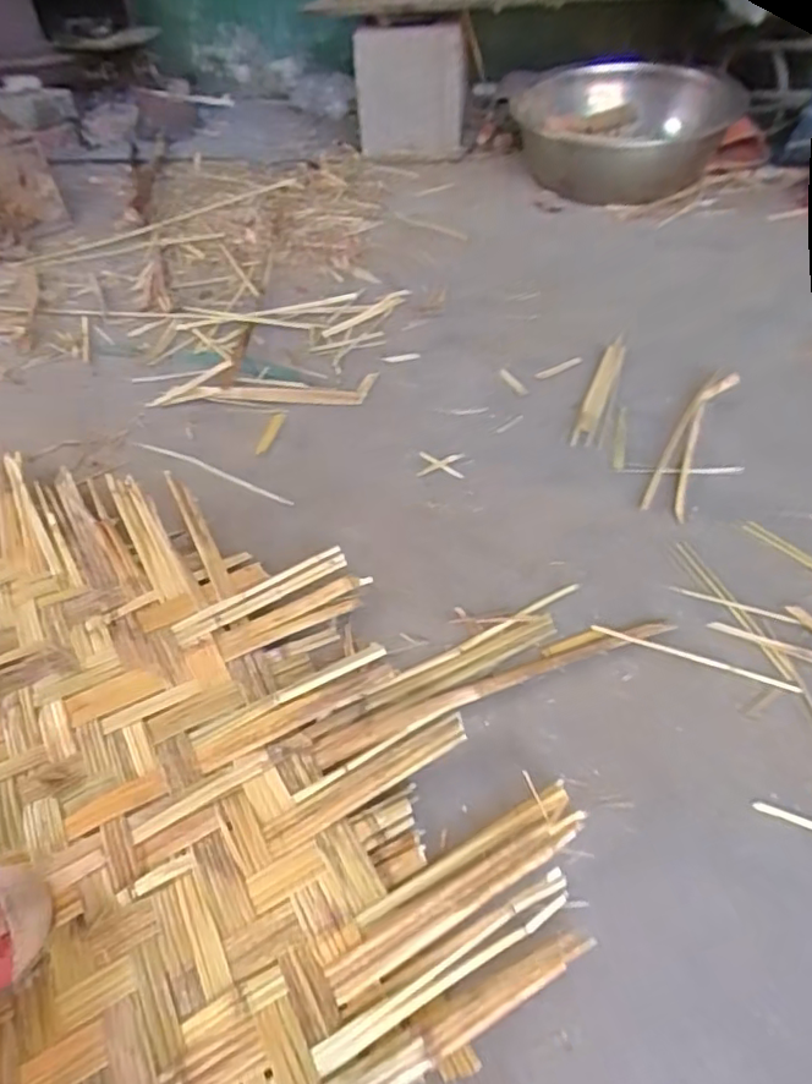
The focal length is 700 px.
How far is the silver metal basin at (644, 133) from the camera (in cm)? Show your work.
Edges: (510, 112), (749, 103)
Real span: about 38.5 cm
Span in the image = sqrt((749 - 510)^2 + (112 - 103)^2) = 239 px
Depth = focal length * real span / span in the image = 700 * 38.5 / 239 = 112.8 cm
